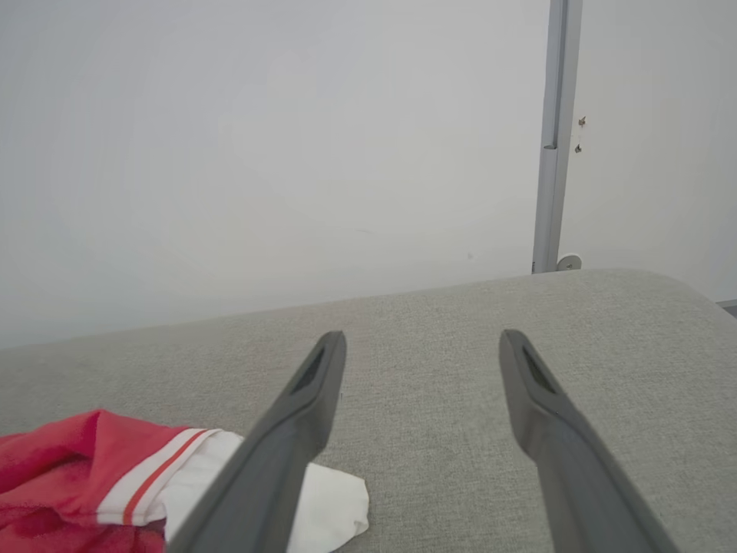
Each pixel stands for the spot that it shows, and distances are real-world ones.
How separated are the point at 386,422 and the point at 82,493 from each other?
0.172 metres

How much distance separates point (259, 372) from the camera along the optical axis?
349mm

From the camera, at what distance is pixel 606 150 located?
55.4 centimetres

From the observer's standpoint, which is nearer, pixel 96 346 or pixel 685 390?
pixel 685 390

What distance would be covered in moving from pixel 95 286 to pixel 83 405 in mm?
298

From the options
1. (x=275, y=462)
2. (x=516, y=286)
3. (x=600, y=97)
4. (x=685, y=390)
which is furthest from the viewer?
(x=600, y=97)

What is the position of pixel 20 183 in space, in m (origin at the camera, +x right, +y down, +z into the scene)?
(-0.440, -0.118, 0.517)

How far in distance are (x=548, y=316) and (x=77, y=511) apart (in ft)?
1.185

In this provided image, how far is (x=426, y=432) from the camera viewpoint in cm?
26.3

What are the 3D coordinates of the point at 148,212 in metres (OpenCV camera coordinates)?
(-0.292, -0.086, 0.542)

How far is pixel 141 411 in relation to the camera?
33.3cm

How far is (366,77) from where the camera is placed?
1.518 ft

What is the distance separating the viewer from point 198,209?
1.778ft

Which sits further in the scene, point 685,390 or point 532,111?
point 532,111

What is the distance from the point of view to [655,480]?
0.209m

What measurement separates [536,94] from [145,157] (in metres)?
0.505

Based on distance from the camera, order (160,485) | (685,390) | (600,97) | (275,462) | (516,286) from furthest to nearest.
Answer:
1. (600,97)
2. (516,286)
3. (685,390)
4. (160,485)
5. (275,462)

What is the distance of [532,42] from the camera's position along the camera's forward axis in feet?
1.458

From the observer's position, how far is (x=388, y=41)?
1.456ft

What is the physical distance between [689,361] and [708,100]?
0.488 meters

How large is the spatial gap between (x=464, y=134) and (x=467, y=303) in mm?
243

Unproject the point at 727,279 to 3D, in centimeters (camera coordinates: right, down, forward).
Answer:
(71.2, 0.7, 66.6)

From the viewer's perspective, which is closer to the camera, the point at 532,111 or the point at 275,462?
the point at 275,462
